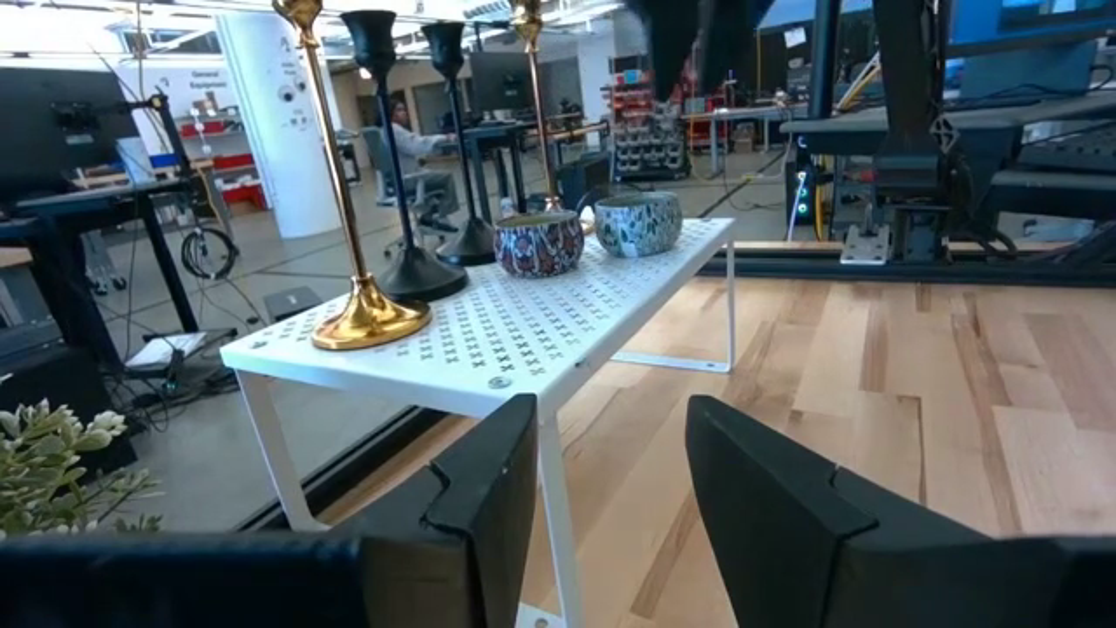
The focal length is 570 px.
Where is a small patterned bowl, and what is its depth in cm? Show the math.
Position in the image: (637, 217)
Endpoints: (596, 231), (681, 219)
Size in the image = sqrt((681 - 596)^2 + (231 - 219)^2) = 86 px
True size: about 6.4 cm
Depth = focal length * true size / size in the image = 570 * 6.4 / 86 = 42.4 cm
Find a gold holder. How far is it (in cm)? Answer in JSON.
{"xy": [377, 321], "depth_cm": 32.3}
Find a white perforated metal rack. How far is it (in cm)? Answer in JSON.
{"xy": [520, 337], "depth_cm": 28.3}
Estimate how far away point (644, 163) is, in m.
3.871
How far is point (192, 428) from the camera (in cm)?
211.2
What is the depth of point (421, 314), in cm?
33.0
